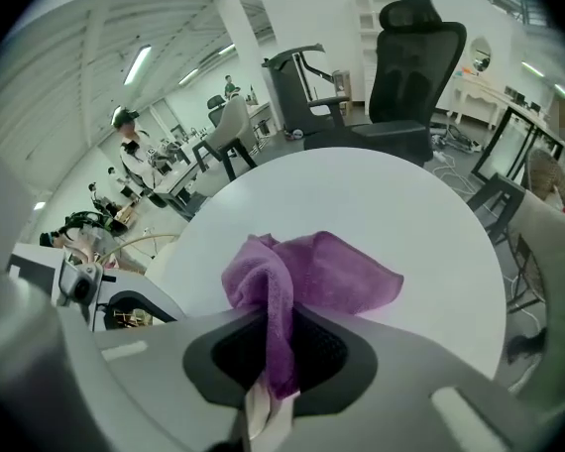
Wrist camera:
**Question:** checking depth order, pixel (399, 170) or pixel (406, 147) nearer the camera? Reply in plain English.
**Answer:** Pixel (399, 170).

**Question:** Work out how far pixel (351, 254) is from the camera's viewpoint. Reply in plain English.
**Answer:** The depth is 15 centimeters.

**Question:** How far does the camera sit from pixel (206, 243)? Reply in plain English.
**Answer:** I'd estimate 25 centimeters.

